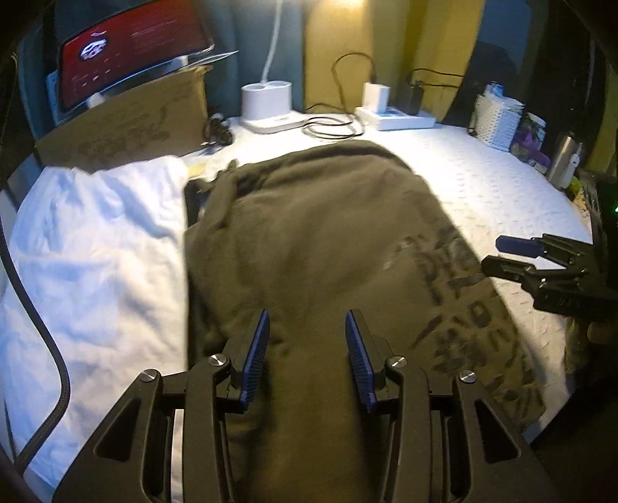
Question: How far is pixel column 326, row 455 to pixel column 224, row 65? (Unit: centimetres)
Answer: 50.0 centimetres

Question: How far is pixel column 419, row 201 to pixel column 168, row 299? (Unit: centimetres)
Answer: 23.6 centimetres

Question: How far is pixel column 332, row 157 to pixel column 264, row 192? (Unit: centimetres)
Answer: 9.0 centimetres

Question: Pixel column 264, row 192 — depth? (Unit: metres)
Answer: 0.211 metres

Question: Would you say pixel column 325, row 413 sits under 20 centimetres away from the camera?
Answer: yes

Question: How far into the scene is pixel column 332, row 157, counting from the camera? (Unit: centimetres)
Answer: 24.5 centimetres

